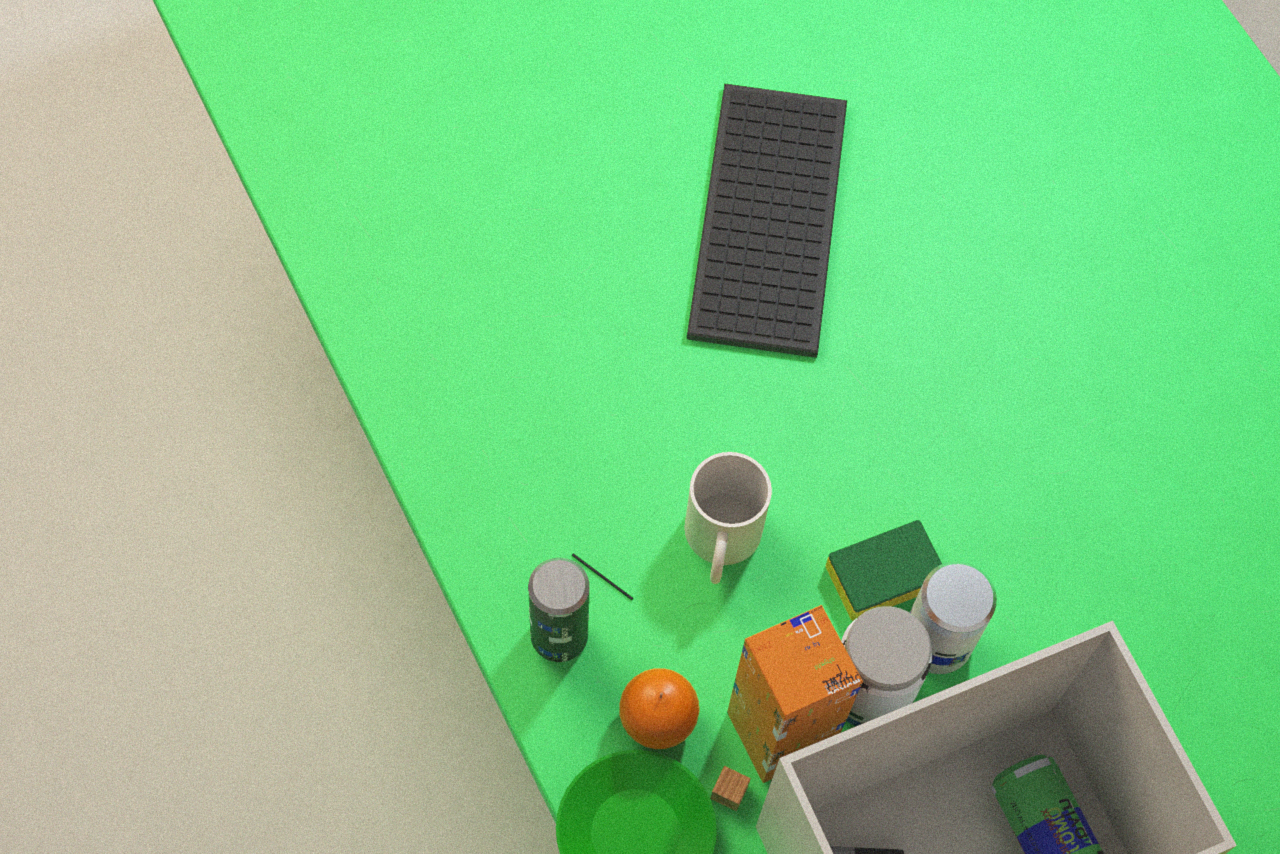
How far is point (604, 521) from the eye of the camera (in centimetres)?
189.9

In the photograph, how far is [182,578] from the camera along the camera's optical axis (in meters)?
2.545

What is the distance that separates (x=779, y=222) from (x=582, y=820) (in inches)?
25.16

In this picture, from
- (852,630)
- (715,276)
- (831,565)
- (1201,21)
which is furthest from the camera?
(1201,21)

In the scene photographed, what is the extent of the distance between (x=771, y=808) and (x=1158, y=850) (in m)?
0.333

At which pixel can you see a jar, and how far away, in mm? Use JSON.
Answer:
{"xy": [886, 661], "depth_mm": 1720}

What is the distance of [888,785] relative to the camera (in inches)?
70.73

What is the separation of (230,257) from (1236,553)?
1446mm

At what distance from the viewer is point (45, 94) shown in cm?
284.7

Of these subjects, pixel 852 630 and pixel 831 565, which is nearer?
pixel 852 630

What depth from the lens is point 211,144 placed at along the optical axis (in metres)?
2.821

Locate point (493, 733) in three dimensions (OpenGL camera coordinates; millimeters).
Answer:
(-180, -377, -2472)

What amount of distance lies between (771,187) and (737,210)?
46 mm

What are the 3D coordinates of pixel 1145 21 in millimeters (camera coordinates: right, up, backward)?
(546, 438, -2169)

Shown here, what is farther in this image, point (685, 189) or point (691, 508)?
point (685, 189)

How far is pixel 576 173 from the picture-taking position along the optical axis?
2063 mm

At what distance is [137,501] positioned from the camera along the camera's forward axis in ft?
8.488

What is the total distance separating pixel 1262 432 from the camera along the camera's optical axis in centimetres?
196.3
